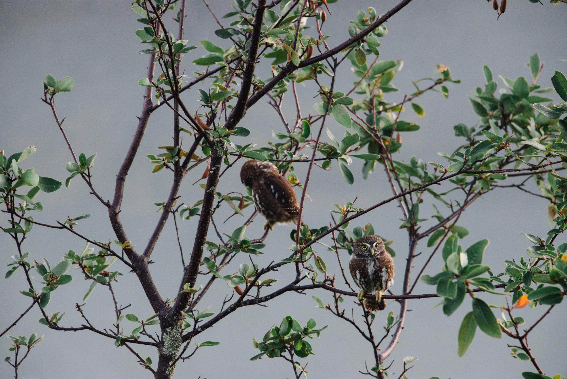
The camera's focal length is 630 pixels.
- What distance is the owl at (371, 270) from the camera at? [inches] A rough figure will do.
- 51 in
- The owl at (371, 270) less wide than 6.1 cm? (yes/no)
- No
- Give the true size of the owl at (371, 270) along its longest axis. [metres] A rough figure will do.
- 0.15 m
